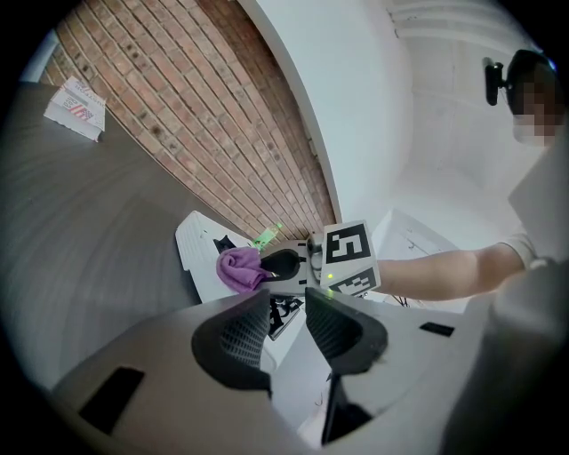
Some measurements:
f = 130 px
depth from camera for pixel (292,243) -> Estimated at 23.5 cm.
depth from camera for the stove at (197,251) -> Estimated at 22.2 cm.
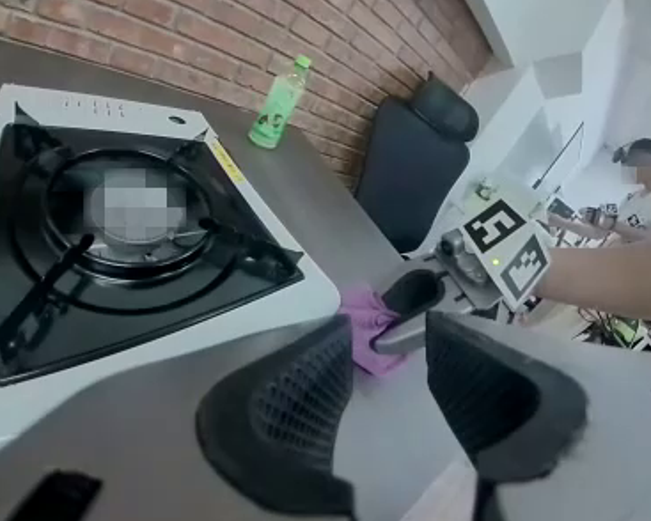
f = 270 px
depth from camera for the cloth at (376,326) -> Estimated at 25.0 cm.
depth from camera for pixel (236,29) -> Estimated at 47.3 cm.
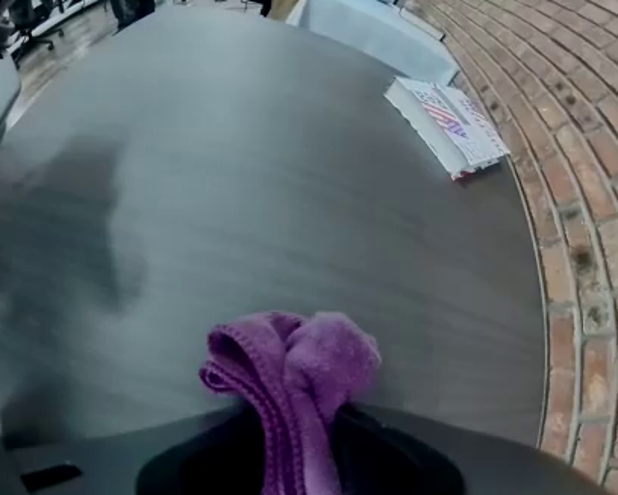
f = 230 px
depth from camera for pixel (450,177) -> Estimated at 30.2 cm.
depth from camera for the cloth at (294,395) -> Estimated at 8.3 cm.
